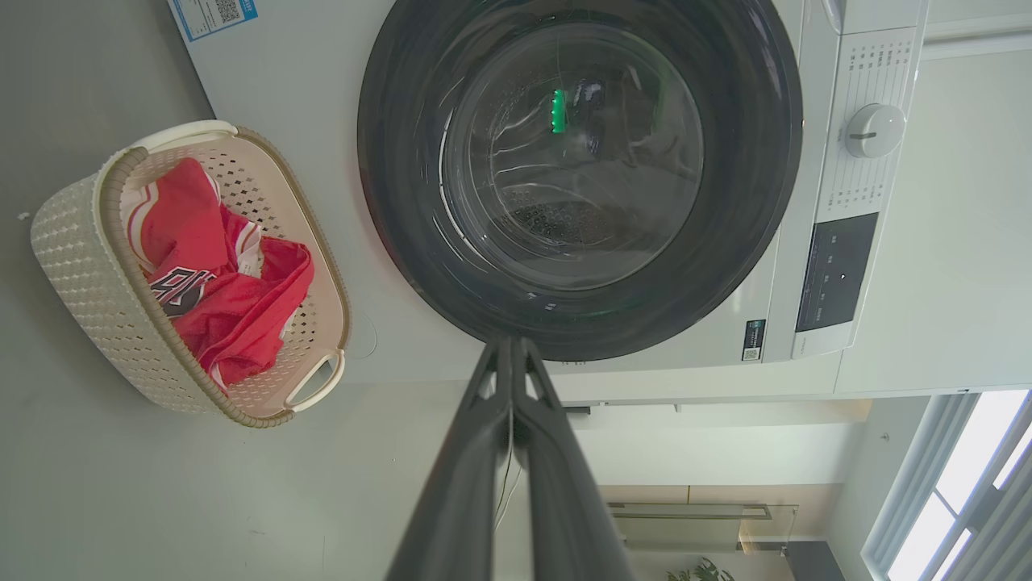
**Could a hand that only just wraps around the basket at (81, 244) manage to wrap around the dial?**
yes

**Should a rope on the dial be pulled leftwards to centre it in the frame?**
yes

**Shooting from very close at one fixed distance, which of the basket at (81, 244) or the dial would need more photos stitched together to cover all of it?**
the basket

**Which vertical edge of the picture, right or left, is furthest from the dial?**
left

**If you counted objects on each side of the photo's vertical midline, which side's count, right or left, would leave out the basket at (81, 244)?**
right

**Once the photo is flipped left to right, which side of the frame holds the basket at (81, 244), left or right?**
right

